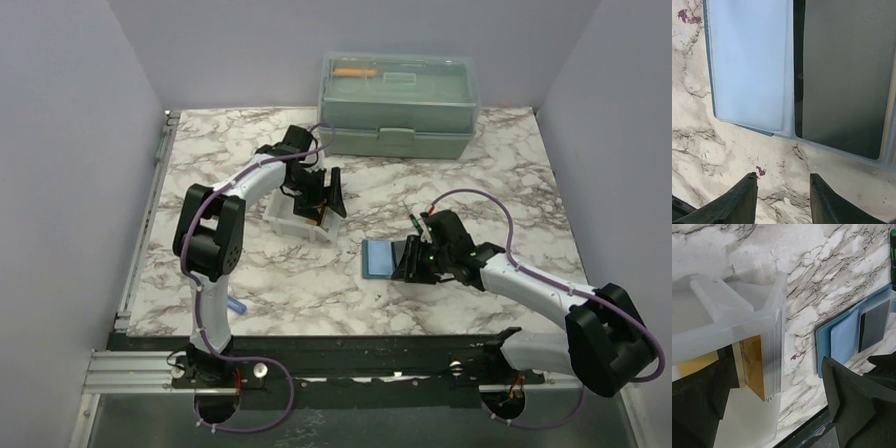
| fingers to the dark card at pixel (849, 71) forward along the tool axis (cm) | 2.1 |
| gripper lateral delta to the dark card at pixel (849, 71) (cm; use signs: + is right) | 3.3 |
